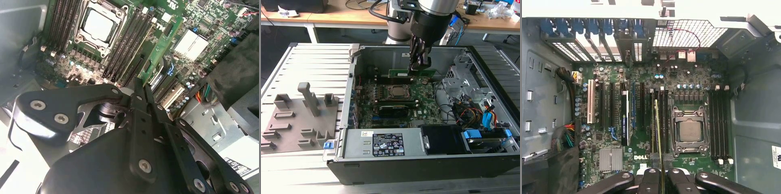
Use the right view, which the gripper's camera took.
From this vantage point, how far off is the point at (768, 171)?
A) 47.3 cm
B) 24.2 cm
B) 24.2 cm

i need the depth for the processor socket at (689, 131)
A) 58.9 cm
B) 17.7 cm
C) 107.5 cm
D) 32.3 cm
D) 32.3 cm

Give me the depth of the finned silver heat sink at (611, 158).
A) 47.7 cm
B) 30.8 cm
B) 30.8 cm

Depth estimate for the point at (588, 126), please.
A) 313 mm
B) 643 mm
A) 313 mm

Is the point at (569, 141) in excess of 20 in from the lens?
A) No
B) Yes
A) No

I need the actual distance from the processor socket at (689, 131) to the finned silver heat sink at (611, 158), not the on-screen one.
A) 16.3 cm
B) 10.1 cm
A) 16.3 cm

